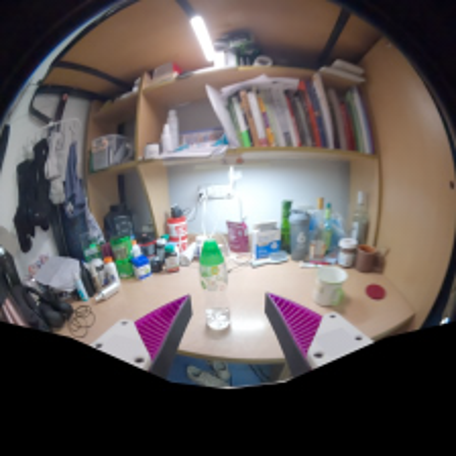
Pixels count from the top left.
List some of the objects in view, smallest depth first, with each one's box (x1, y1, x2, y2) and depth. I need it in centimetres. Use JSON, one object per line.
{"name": "clear bottle with green cap", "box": [200, 240, 230, 330], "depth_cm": 35.6}
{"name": "white mug", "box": [314, 267, 348, 305], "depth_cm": 40.0}
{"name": "book", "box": [311, 73, 334, 149], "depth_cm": 43.6}
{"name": "book", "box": [328, 88, 348, 151], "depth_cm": 45.3}
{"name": "book", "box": [297, 79, 322, 147], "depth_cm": 47.0}
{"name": "book", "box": [340, 100, 356, 151], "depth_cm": 48.8}
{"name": "book", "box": [283, 90, 301, 147], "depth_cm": 51.0}
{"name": "book", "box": [246, 90, 269, 147], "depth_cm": 51.5}
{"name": "brown mug", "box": [354, 244, 377, 273], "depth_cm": 52.0}
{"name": "book", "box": [259, 90, 285, 147], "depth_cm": 52.8}
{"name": "book", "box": [271, 88, 293, 147], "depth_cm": 52.9}
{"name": "book", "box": [238, 90, 261, 147], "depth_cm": 53.6}
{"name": "book", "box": [293, 92, 311, 147], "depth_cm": 54.1}
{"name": "book", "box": [230, 96, 252, 147], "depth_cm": 59.3}
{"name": "gray water bottle", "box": [289, 206, 309, 261], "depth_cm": 68.0}
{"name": "green bottle", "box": [281, 200, 293, 252], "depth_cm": 79.7}
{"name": "purple snack bag", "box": [226, 222, 248, 252], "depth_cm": 82.0}

